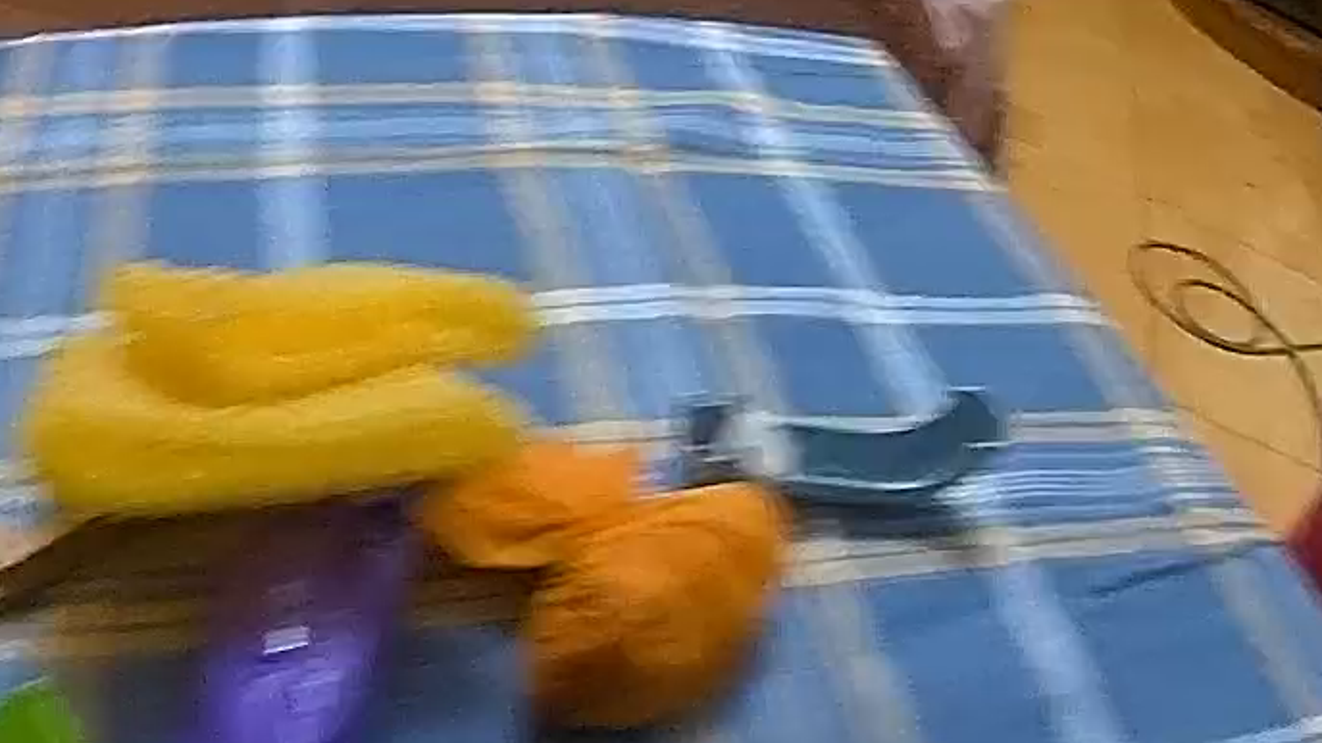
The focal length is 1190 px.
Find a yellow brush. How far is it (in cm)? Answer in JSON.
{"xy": [272, 378], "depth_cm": 19.0}
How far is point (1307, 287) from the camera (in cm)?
162.4
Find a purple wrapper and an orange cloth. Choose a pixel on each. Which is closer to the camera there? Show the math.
Purple wrapper: pixel (291, 695), depth: about 17.8 cm
Orange cloth: pixel (637, 599), depth: about 20.3 cm
Depths: 17.8 < 20.3
Closer to the camera: purple wrapper
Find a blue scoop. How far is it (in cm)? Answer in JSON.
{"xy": [868, 455], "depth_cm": 26.5}
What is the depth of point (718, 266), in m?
0.314
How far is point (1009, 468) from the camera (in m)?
0.289
